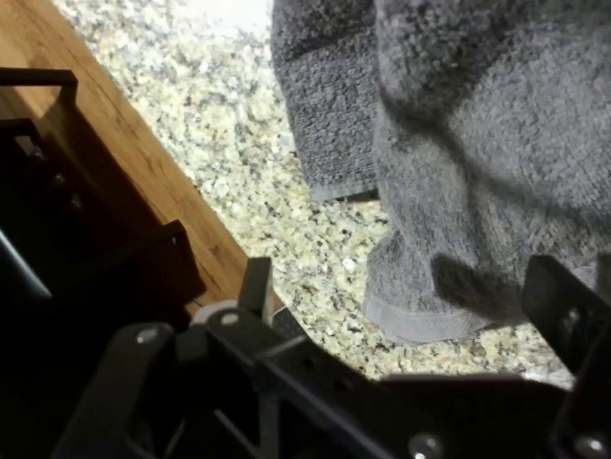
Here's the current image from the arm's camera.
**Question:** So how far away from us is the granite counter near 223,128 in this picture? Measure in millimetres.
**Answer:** Roughly 323 mm

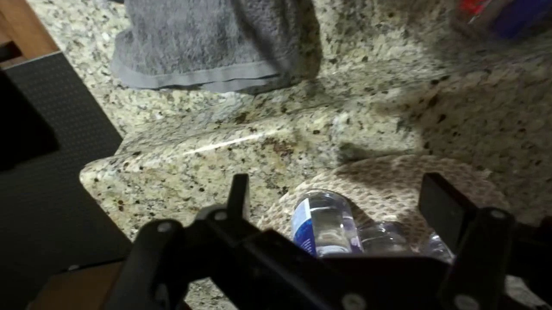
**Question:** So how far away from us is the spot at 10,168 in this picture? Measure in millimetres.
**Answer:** Roughly 1549 mm

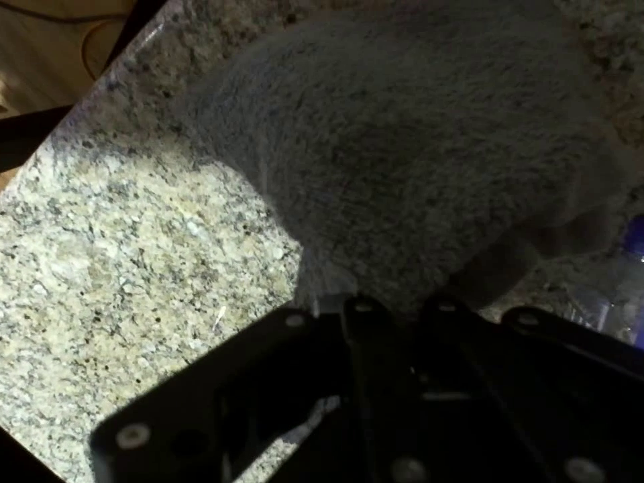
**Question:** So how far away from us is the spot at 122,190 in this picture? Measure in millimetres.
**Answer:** Roughly 401 mm

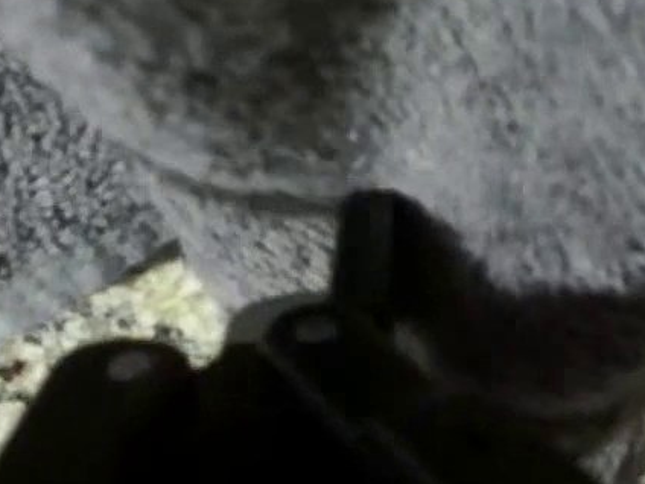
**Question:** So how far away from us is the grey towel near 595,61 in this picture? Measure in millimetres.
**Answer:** Roughly 114 mm

